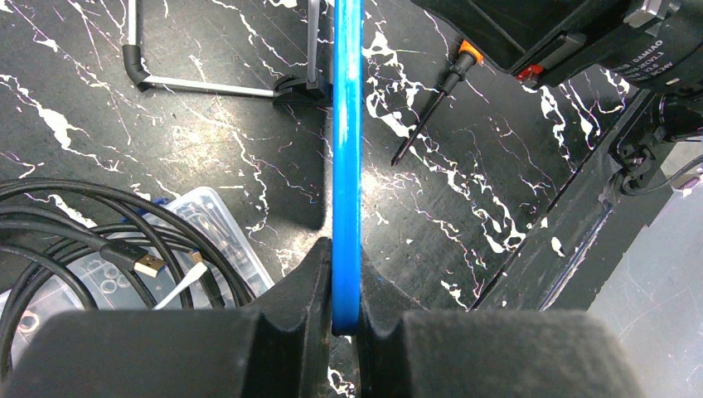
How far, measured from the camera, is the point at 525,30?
201mm

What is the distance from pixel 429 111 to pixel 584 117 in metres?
0.200

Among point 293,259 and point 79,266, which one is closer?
point 79,266

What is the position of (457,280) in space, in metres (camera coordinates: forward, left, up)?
(0.341, -0.107, -0.075)

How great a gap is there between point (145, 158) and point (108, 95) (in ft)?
0.158

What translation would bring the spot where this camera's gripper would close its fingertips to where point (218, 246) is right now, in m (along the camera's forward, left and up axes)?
(0.076, 0.077, -0.010)

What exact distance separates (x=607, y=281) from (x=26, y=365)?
1.672 ft

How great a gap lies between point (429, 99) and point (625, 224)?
11.62 inches

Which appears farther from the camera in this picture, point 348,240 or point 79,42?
point 79,42

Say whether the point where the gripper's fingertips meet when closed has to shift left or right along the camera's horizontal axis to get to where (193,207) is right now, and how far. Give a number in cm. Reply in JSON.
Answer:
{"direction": "left", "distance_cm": 9.2}

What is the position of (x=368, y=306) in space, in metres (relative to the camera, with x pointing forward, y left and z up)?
(0.080, -0.005, -0.023)

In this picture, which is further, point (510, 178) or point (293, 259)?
point (510, 178)

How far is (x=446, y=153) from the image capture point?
0.334 m

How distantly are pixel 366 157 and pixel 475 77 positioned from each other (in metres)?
0.140

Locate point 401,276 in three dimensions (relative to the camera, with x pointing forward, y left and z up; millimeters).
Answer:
(321, -51, -66)

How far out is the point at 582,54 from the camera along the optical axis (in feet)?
0.594

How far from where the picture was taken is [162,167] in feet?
0.839

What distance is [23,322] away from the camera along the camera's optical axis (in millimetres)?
203

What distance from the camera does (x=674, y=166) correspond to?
44.6 centimetres

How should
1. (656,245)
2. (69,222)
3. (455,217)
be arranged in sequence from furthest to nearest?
1. (656,245)
2. (455,217)
3. (69,222)

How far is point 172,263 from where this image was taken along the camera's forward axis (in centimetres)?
19.8

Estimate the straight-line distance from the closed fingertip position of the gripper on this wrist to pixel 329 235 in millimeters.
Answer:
148

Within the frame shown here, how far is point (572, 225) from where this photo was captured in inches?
15.40

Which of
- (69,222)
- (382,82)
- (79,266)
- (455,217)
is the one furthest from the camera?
(455,217)

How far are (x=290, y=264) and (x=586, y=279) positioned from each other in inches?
13.22

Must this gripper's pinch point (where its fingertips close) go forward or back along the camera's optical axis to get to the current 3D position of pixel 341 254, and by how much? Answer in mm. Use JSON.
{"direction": "back", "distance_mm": 72}

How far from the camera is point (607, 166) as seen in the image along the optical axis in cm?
40.7
